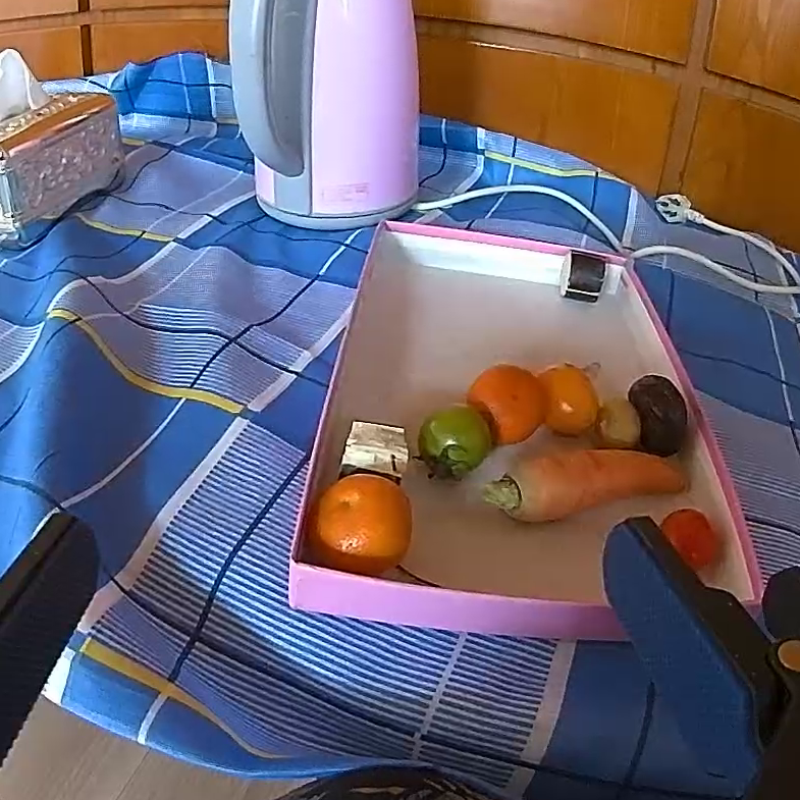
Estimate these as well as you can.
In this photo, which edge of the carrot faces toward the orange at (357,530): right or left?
Left

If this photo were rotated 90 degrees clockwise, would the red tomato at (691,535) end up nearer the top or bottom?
Bottom

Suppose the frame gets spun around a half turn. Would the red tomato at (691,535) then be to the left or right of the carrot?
Left

